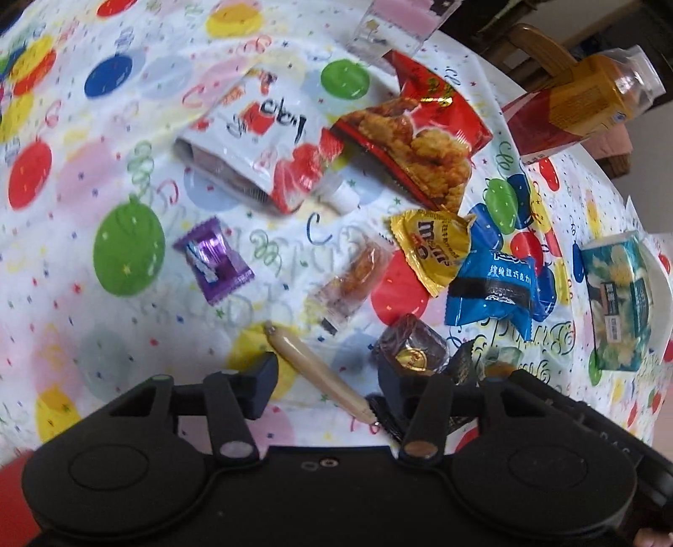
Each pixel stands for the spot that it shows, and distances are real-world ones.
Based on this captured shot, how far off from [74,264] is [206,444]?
128 mm

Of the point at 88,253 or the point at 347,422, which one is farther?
the point at 347,422

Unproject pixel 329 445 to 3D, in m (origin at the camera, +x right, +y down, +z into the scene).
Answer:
(-0.001, 0.097, 0.173)

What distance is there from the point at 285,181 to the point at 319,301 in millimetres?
70

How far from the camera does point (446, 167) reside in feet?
0.563

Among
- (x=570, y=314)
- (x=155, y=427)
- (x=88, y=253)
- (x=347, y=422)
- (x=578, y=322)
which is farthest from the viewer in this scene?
(x=578, y=322)

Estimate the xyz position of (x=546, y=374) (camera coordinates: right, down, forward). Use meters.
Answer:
(0.207, 0.085, 0.241)

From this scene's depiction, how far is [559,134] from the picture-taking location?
0.656 ft

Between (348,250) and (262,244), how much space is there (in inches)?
2.04

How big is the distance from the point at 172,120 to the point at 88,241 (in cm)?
8.9

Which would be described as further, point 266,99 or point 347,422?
point 347,422

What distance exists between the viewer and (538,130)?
0.215 m

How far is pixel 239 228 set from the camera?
0.169 metres

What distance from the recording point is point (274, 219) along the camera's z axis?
0.176 meters

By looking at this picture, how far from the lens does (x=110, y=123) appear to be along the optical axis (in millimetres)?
144

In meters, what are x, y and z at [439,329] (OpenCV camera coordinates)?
(0.074, 0.030, 0.205)

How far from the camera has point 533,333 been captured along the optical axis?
0.792 ft

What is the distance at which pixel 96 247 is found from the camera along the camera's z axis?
140 mm

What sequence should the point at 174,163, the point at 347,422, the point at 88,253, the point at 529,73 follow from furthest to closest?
the point at 529,73
the point at 347,422
the point at 174,163
the point at 88,253

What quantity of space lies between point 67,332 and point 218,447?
0.465ft

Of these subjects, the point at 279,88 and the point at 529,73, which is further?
the point at 529,73

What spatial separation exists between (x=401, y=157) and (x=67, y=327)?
0.725 ft

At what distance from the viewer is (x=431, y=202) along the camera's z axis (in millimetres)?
198
